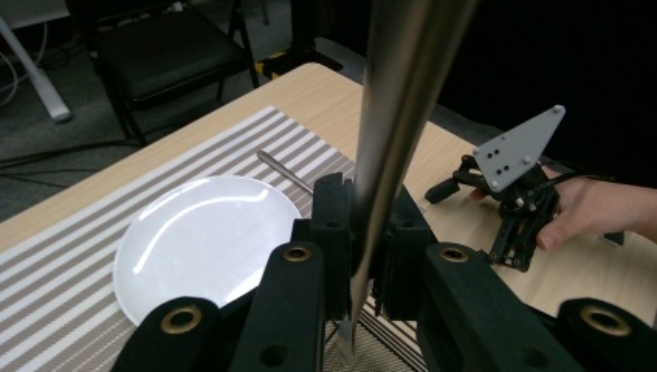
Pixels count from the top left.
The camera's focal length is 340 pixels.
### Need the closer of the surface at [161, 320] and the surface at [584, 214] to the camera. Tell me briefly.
The closer one is the surface at [161, 320].

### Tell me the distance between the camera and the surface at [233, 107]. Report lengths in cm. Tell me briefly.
53.9 cm or so.

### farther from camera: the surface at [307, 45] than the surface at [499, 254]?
yes

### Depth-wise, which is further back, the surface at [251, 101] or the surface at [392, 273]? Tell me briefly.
The surface at [251, 101] lies farther out.

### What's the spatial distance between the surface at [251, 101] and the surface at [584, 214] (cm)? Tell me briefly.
About 46.6 cm.

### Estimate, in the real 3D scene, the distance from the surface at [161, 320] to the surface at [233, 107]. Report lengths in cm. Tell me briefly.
Best guess: 52.0 cm.

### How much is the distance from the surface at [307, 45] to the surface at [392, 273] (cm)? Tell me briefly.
Approximately 167.6 cm.

